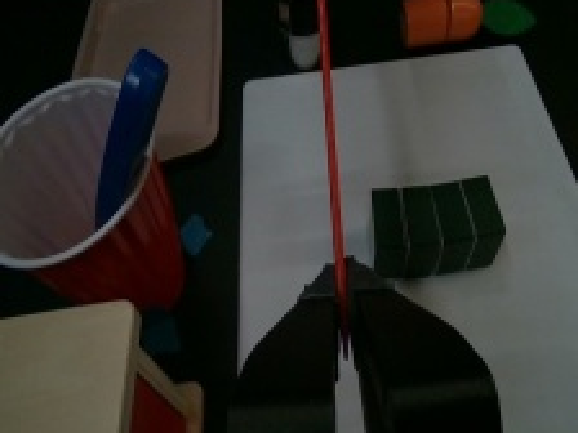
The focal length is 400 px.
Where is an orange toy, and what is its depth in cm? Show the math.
Position in the image: (445, 11)
Edge pixels: (402, 22), (482, 12)
Size in the image = sqrt((482 - 402)**2 + (22 - 12)**2) = 81 px
Real size ~ 7.6 cm
Distance = focal length * real size / size in the image = 400 * 7.6 / 81 = 37.5 cm
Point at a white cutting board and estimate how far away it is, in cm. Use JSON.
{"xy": [514, 145], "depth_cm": 33.7}
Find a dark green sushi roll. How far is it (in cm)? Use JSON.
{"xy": [434, 228], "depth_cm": 26.4}
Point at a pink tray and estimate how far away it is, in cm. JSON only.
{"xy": [145, 27], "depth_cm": 43.1}
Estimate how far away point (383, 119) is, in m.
0.36
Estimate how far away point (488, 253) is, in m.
0.28
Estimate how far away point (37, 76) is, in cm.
40.7
